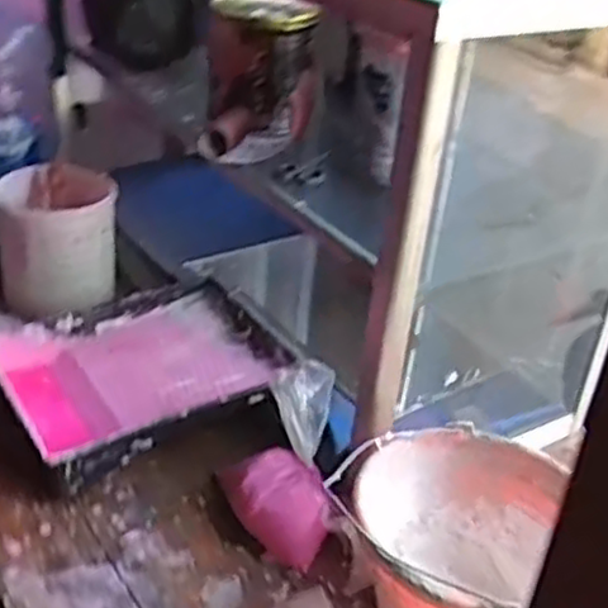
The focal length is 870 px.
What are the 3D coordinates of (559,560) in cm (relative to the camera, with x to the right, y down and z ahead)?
(10.2, 10.2, 35.0)

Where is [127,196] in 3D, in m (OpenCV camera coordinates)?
(-0.364, -0.220, 1.794)

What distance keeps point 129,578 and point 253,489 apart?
162mm

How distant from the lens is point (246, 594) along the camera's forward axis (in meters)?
0.94

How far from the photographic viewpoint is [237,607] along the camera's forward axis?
922 millimetres

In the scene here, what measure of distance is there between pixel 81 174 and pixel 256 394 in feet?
1.68

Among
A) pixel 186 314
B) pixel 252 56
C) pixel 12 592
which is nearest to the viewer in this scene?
pixel 12 592

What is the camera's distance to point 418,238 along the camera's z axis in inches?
33.17

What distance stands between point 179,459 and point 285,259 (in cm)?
88.1

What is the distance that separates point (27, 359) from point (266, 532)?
455 millimetres

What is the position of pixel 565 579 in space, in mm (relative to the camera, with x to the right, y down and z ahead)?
(105, 110, 352)

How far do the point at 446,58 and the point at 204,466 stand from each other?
596 mm

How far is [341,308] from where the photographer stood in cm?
181.2

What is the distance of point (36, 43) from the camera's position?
1495 millimetres

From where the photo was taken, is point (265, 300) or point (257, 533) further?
point (265, 300)

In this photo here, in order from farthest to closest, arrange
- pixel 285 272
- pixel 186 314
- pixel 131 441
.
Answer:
pixel 285 272 → pixel 186 314 → pixel 131 441

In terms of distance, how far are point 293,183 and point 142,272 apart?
0.46 metres

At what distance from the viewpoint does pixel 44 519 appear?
39.48 inches

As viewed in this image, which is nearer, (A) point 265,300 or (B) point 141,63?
(B) point 141,63

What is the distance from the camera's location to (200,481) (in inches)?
43.09

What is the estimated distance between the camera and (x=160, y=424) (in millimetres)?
1048

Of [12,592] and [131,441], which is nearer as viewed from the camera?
[12,592]

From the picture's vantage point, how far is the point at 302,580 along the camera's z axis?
3.127ft
